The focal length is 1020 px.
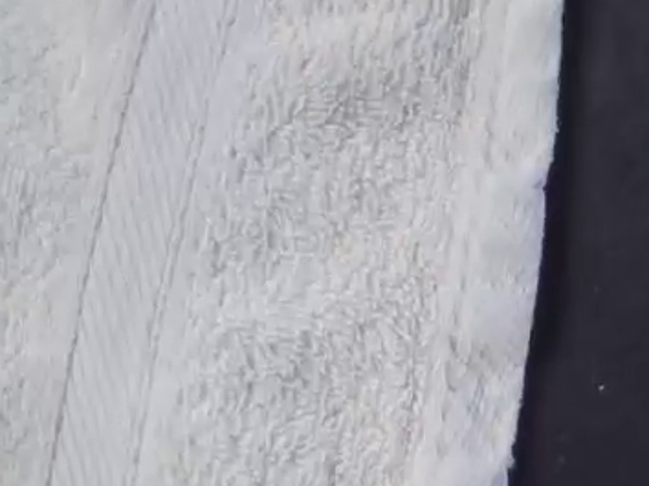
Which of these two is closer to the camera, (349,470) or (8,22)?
(349,470)

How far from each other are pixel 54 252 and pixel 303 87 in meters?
0.060

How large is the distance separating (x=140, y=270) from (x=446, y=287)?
0.192 feet

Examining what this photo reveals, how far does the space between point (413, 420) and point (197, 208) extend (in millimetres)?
58

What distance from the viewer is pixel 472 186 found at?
0.187m

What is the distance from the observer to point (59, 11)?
0.215 metres

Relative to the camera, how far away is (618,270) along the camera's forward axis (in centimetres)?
17.9

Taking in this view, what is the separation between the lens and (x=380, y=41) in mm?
199

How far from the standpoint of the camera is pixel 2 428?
189 mm

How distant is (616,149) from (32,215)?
0.386 ft

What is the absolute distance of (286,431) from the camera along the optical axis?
0.589 ft

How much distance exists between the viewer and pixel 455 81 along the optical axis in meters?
0.194

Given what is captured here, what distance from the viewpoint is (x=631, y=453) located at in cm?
16.9

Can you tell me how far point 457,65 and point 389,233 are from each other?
0.121 ft

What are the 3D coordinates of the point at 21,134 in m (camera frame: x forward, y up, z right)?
(0.207, 0.023, -0.065)

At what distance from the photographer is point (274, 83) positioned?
200 millimetres

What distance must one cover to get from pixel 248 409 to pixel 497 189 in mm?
61

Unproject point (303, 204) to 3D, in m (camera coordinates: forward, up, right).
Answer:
(0.191, 0.007, -0.004)

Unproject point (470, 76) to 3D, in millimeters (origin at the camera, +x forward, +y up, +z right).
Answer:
(194, 33, 28)
